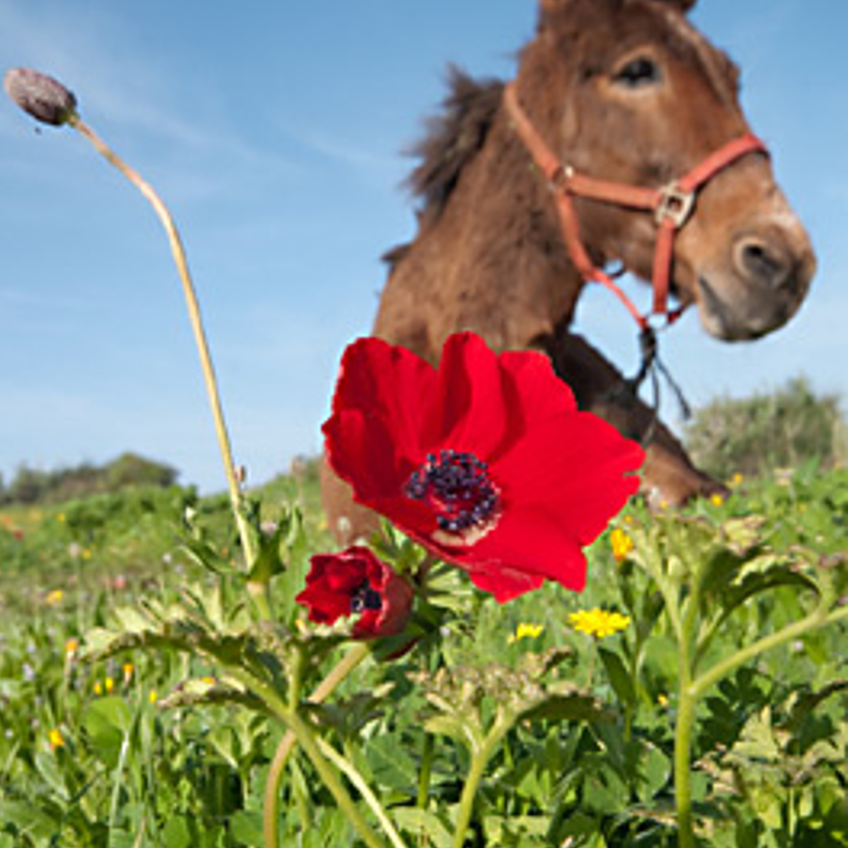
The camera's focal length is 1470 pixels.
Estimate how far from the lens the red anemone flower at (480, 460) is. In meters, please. 0.307 meters.
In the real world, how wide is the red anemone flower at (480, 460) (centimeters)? Around 6.2 centimeters, I'd say.
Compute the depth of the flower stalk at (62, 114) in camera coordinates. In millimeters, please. Depth: 314 millimeters.
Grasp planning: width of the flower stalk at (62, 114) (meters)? 0.003 meters, roughly.
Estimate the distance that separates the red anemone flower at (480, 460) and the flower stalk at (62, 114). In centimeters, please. ~11.6 centimeters
